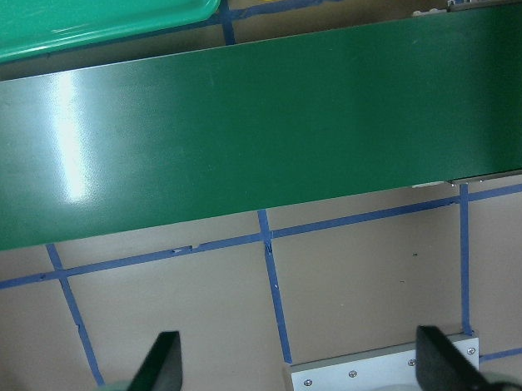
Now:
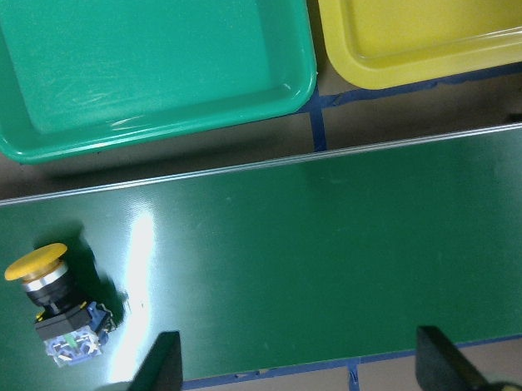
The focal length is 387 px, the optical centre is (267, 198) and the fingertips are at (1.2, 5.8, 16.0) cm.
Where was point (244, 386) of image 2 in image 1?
[179, 260]
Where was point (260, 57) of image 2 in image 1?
out of view
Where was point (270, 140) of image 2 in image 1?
[189, 46]
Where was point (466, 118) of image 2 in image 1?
[349, 24]
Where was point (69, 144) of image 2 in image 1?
[22, 46]
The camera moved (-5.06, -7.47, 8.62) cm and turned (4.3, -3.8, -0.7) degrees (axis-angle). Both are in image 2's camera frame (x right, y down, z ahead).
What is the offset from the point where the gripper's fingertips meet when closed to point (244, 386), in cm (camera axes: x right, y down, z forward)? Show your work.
In image 1: (179, 260)
Lens distortion: small
Corrected for the turn = (179, 260) rotated by (-4.3, 3.8, 0.7) degrees = (204, 288)
Disparity in y = 288 - 386 = -98 px
Pixels from centre = 288 - 198 = 90 px
Depth = (focal length × move down - pixels from centre × move ahead) / disparity = (387 × (-7.47) - 90 × 8.62) / (-98) = (-2890.89 - 775.8) / (-98) = -3666.69 / (-98) = 37.4 cm
Right of the camera = (x - centre x) × depth / focal length = (244 - 267) × 37.4 / 387 = -2.2 cm
Down from the camera = (y - centre y) × depth / focal length = (386 - 198) × 37.4 / 387 = 18.2 cm
From the fingertips = (right, down, depth) - fingertips = (-2.2, 18.2, 37.4) - (1.2, 5.8, 16.0) = (-3.4, 12.4, 21.4) cm
Would closing now pinch that exact spot? no
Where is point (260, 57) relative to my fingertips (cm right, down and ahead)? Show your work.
In image 1: out of view, so can't triangulate
Estimated depth ≈ 29.7 cm
Right of the camera = (x - centre x) × depth / focal length = (260 - 267) × 29.7 / 387 = -0.5 cm
Down from the camera = (y - centre y) × depth / focal length = (57 - 198) × 29.7 / 387 = -10.8 cm
From the fingertips = (right, down, depth) - fingertips = (-0.5, -10.8, 29.7) - (1.2, 5.8, 16.0) = (-1.7, -16.6, 13.7) cm
Would closing now pinch that exact spot? no
